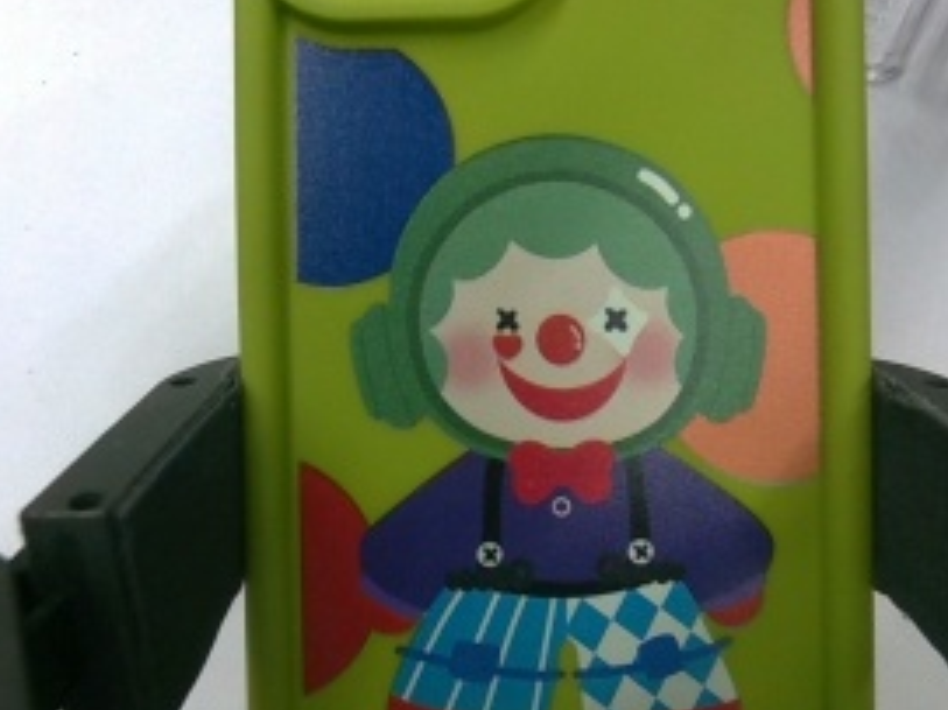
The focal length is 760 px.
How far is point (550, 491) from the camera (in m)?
0.083
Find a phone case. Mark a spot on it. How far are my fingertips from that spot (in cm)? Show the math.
Where the fingertips would meet: at (551, 397), depth ≈ 11.4 cm
Phone case: at (554, 215), depth ≈ 8.3 cm
Ahead = object depth - fingertip depth = 8.3 - 11.4 = -3.1 cm
Right of the fingertips ≈ -0.2 cm
Down from the fingertips ≈ -2.2 cm
Straight-line distance = √(ahead² + right² + down²) = √((-3.1)² + (-0.2)² + (-2.2)²) = 3.8 cm
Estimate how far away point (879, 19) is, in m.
0.246
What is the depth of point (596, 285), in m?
0.083
